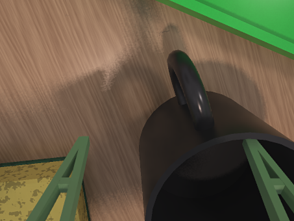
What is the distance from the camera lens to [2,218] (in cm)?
18.8

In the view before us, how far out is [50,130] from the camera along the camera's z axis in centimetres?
20.8

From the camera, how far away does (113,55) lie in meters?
0.196

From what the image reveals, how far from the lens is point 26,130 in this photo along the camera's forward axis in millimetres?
207

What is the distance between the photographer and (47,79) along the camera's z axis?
0.198m

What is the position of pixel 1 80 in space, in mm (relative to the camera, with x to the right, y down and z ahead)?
(-103, -21, 196)

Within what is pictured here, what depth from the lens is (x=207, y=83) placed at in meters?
0.206

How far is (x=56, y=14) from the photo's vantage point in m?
0.186

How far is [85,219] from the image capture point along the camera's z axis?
0.212 m

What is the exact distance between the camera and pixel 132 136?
214 mm

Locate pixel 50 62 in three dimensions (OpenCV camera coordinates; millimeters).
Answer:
(-67, -33, 195)
